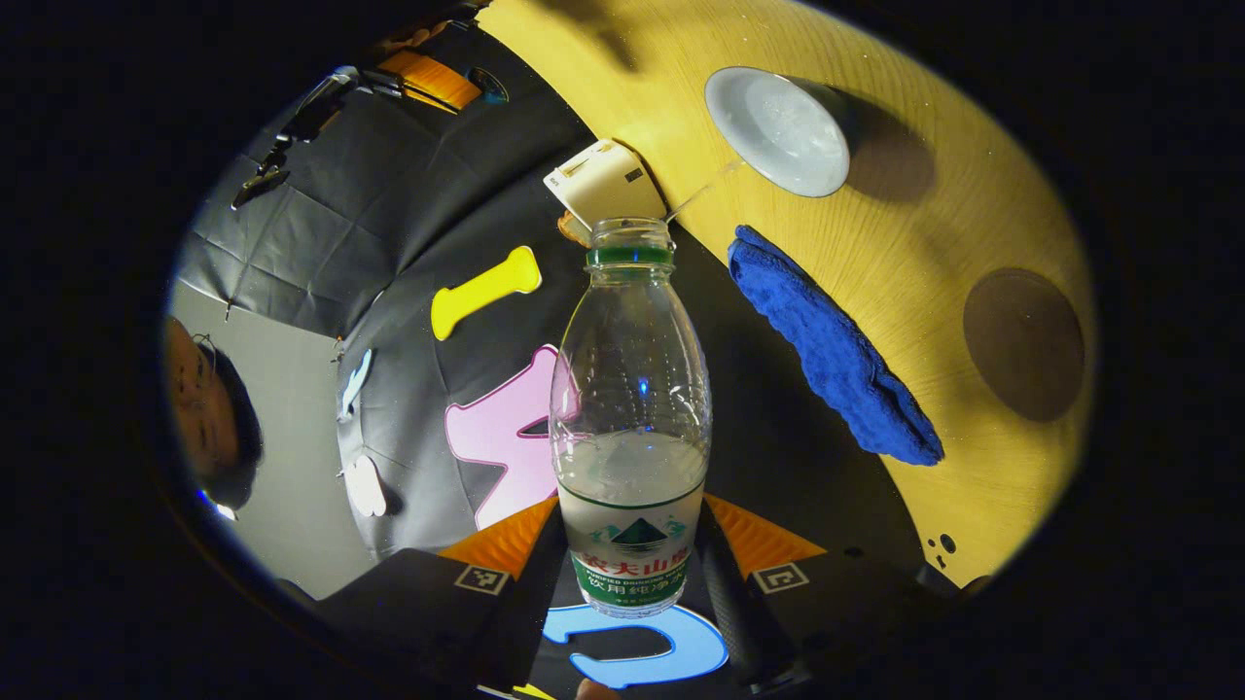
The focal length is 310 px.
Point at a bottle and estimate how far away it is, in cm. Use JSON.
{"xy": [628, 397], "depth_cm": 9.6}
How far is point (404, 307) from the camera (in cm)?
62.5
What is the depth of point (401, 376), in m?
0.588
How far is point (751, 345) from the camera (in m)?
0.414
